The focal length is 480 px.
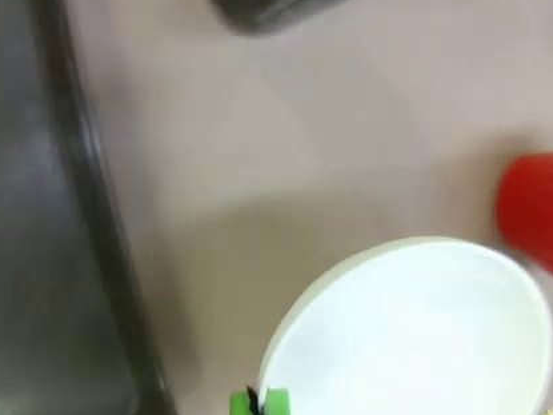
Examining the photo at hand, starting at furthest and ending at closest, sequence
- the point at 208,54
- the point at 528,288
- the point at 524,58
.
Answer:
the point at 524,58 → the point at 208,54 → the point at 528,288

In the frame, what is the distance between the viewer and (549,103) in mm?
315

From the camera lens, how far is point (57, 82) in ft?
0.597

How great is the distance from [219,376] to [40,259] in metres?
0.114

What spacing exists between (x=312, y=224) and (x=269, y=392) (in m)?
0.129

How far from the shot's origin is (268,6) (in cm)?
17.2

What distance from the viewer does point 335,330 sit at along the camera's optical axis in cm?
15.0

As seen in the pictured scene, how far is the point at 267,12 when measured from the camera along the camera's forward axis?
0.591 feet

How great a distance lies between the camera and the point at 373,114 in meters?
0.251

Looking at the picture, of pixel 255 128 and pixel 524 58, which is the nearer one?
pixel 255 128

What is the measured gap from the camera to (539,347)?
0.155m

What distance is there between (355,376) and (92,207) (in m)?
0.128

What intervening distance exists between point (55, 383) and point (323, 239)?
156mm

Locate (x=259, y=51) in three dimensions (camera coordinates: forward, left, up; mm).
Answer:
(217, 7, 73)

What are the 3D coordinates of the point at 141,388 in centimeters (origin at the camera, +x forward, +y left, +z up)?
(22.5, 6.7, -9.1)

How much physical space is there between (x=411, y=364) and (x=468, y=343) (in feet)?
0.073

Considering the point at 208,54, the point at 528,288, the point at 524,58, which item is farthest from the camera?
the point at 524,58

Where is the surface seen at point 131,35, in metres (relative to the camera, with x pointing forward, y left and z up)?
(0.192, 0.060, 0.074)

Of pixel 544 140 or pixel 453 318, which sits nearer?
pixel 453 318

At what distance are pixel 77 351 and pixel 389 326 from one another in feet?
0.476

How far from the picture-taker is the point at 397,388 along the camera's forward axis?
163mm

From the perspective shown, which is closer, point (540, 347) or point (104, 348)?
point (540, 347)

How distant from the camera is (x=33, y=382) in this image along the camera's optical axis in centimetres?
20.1
